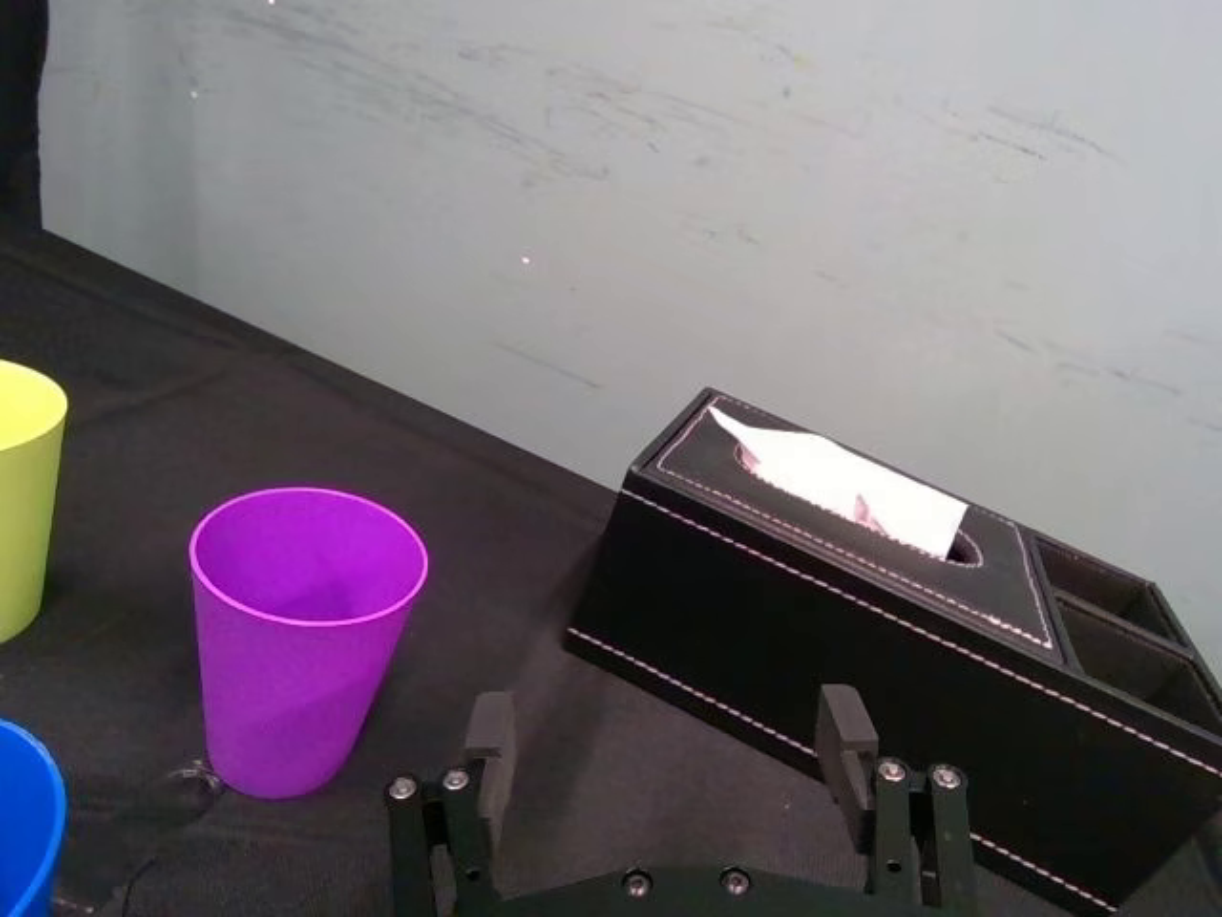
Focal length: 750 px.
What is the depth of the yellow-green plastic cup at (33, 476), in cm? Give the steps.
Physical size ≈ 8.6 cm
Opposite edges: (33, 371), (33, 619)
Apparent size = 619 − 371 = 248 px
Distance = focal length × physical size ÷ apparent size = 750 × 8.6 ÷ 248 = 26.0 cm
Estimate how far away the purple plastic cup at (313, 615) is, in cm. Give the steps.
Physical size ≈ 9.3 cm
Opposite edges: (302, 488), (328, 779)
Apparent size = √((328 − 302)² + (779 − 488)²) = 292 px
Distance = focal length × physical size ÷ apparent size = 750 × 9.3 ÷ 292 = 23.9 cm
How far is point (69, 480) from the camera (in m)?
0.327
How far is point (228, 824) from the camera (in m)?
0.221
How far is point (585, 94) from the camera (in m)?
0.639
